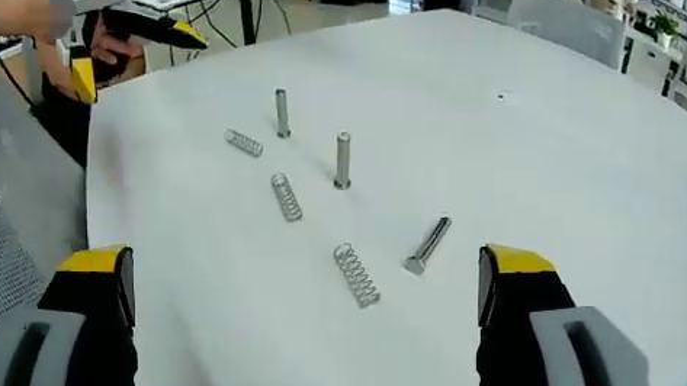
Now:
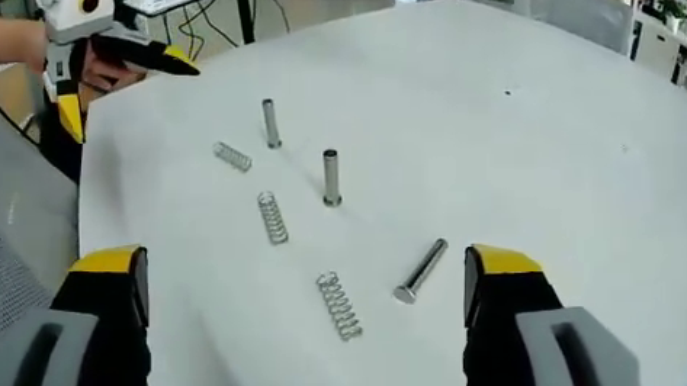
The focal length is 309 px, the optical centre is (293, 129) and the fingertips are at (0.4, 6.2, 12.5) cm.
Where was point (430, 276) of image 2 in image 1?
[436, 249]
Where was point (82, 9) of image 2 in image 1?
out of view
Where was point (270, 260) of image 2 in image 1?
[285, 236]
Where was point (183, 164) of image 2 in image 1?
[193, 150]
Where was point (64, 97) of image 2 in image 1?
[79, 61]
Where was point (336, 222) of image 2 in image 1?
[346, 203]
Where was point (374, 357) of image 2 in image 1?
[385, 330]
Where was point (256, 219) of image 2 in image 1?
[269, 200]
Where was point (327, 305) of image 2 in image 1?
[344, 275]
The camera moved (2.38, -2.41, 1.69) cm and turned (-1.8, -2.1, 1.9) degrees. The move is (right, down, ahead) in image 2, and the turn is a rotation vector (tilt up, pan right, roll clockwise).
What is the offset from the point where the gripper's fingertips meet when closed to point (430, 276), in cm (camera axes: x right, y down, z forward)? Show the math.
Match in image 1: (436, 249)
Lens distortion: too large to triangulate
Depth ~ 19.8 cm
Right of the camera ~ 10.3 cm
Down from the camera ~ 11.2 cm
Offset = (right, down, depth) - fingertips = (10.3, 11.2, 19.8) - (0.4, 6.2, 12.5) = (9.9, 5.0, 7.3) cm
Is that point where the fingertips would close? no
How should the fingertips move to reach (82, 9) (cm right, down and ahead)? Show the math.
Match in image 1: out of view, so can't triangulate
Depth ~ 19.7 cm
Right of the camera ~ -17.5 cm
Down from the camera ~ -10.0 cm
Offset = (right, down, depth) - fingertips = (-17.5, -10.0, 19.7) - (0.4, 6.2, 12.5) = (-17.9, -16.2, 7.2) cm
Is that point where the fingertips would close? no
